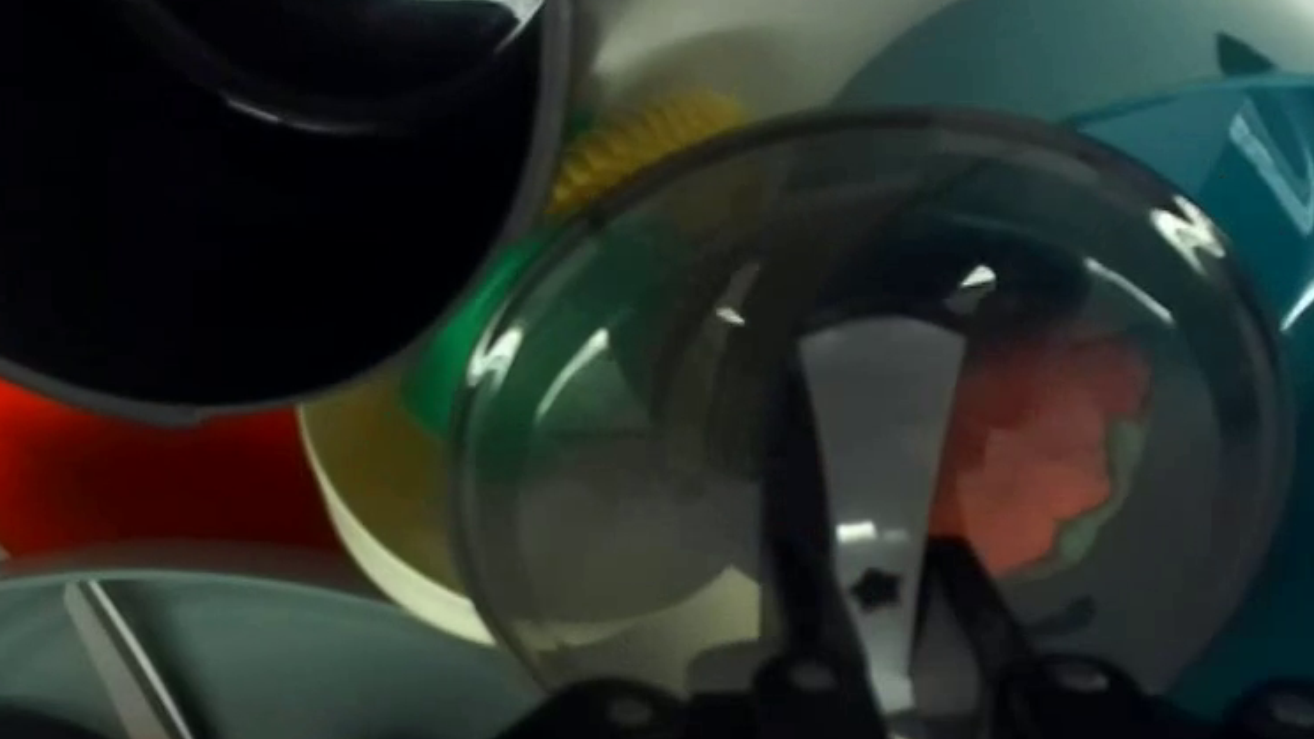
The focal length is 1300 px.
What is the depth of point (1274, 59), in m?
0.17
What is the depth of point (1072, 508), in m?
0.17
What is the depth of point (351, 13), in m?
0.22
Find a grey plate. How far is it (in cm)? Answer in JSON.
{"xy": [322, 678], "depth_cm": 29.2}
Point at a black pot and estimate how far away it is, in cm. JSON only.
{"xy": [158, 133], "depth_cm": 21.5}
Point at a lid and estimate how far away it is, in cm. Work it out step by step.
Location: (840, 227)
Opposite edges: (462, 399), (1286, 399)
Size in pixels = 1286 - 462 = 824 px
Physical size ~ 10.4 cm
Depth = focal length * physical size / size in pixels = 1300 * 10.4 / 824 = 16.4 cm
